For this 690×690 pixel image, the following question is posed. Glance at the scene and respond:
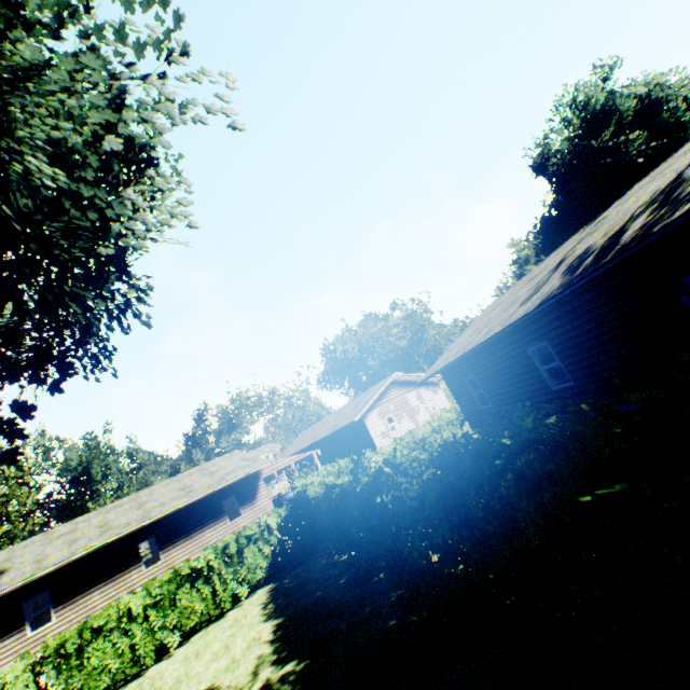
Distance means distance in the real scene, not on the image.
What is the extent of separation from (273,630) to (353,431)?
20.6 metres

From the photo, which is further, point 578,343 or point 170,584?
point 170,584

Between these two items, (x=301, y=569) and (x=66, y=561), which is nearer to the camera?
(x=301, y=569)

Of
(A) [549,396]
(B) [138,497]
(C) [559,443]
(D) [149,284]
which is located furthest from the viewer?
(B) [138,497]

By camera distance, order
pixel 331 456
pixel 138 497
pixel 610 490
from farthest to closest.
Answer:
pixel 331 456 → pixel 138 497 → pixel 610 490

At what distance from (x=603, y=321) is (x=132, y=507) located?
27041mm

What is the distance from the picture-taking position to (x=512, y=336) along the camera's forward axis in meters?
12.5

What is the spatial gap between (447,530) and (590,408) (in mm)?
2193

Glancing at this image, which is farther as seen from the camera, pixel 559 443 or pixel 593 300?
pixel 593 300

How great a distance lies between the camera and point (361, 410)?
1102 inches

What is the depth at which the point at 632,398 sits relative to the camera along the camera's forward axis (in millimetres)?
2248

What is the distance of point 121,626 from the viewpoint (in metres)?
11.0

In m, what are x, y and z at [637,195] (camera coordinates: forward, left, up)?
(9.89, -8.39, 4.28)

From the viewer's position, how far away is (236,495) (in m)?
23.7

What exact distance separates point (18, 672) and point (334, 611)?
921cm

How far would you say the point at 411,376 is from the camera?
3309 centimetres

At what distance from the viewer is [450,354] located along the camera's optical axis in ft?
55.8

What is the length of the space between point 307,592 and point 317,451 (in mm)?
17332

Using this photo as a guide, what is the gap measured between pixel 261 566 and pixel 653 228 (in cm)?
1594

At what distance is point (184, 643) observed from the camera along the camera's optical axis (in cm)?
1170

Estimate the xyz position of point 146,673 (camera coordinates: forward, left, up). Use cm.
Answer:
(1079, 622, -1027)

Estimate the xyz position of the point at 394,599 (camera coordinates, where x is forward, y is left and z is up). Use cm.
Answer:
(784, -111, -579)

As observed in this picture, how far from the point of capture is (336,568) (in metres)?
11.5
